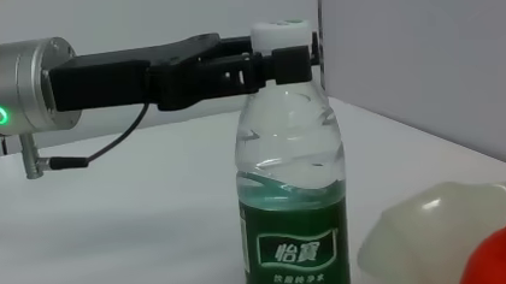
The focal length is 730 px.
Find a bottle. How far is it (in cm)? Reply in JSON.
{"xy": [290, 179], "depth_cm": 38.4}
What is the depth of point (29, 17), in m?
0.84
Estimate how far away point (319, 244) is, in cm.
38.9
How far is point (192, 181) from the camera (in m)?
0.69
